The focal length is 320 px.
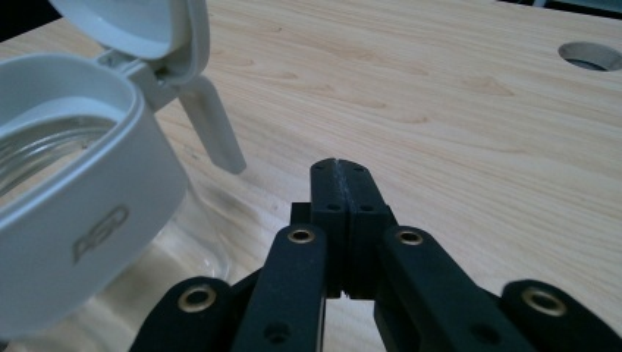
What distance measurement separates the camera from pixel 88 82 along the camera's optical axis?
4.71 inches

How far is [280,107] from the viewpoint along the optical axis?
0.848 feet

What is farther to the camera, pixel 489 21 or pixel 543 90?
pixel 489 21

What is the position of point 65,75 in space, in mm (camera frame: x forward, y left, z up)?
(119, 92, 38)

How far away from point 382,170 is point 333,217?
0.14m

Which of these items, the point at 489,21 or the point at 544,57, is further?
the point at 489,21

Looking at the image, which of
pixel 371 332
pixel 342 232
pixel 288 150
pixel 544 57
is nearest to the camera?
pixel 342 232

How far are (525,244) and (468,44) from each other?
8.41 inches

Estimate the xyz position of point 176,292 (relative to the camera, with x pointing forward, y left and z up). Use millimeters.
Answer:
(60, 25, -22)

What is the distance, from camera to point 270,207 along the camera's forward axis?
19.7 cm

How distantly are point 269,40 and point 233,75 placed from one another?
2.69 inches

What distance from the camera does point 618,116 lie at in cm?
23.1

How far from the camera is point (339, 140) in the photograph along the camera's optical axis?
23.1 cm

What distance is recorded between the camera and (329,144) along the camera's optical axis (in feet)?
0.75

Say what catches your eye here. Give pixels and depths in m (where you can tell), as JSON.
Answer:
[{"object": "open lid", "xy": [138, 28], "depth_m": 0.118}, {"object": "grey collar", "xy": [81, 213]}]

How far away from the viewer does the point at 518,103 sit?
246 mm

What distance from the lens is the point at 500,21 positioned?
1.086 ft
